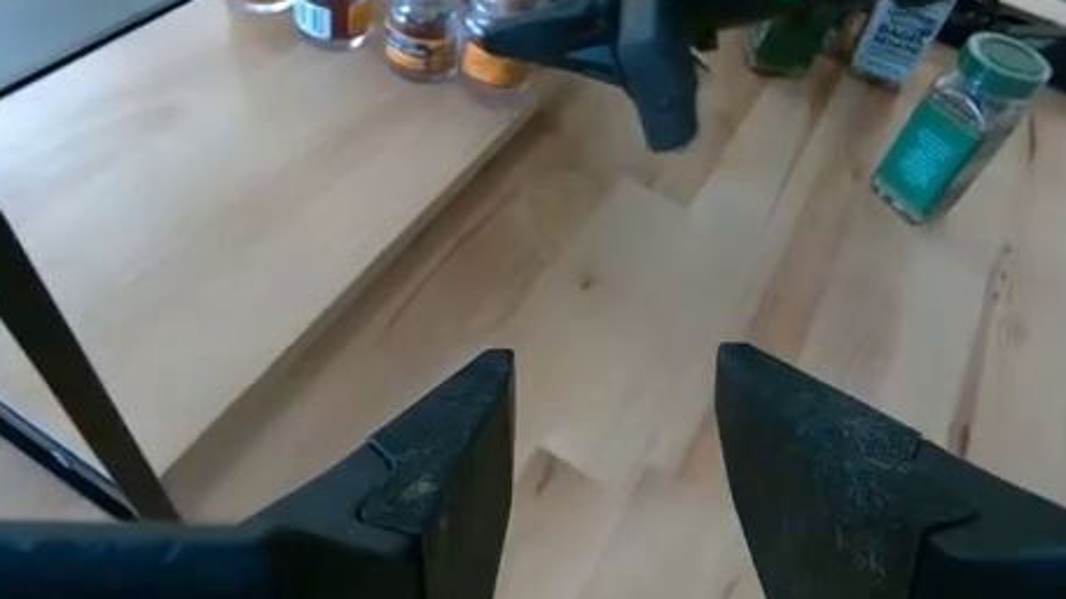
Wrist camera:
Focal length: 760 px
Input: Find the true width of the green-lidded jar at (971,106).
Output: Roughly 4.9 cm
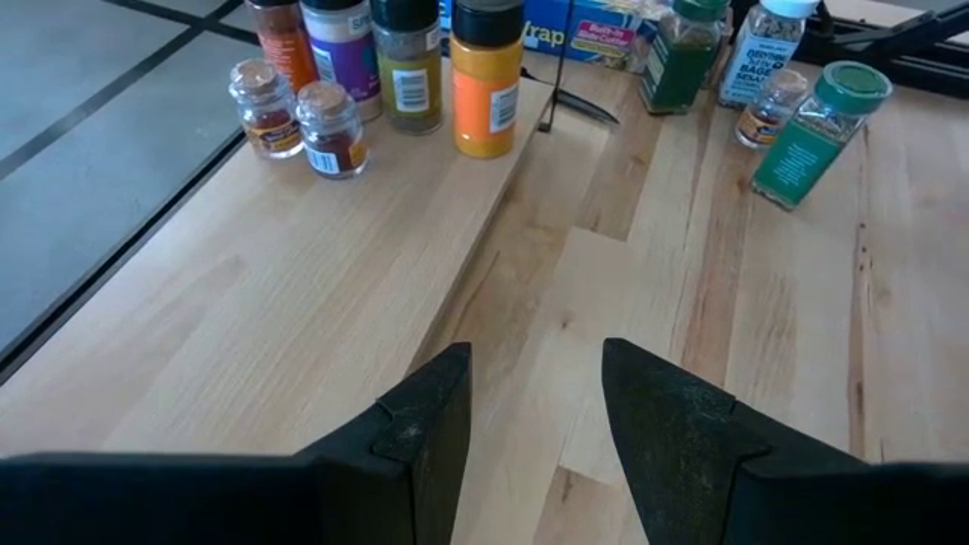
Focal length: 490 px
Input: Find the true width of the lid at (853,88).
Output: Roughly 4.1 cm
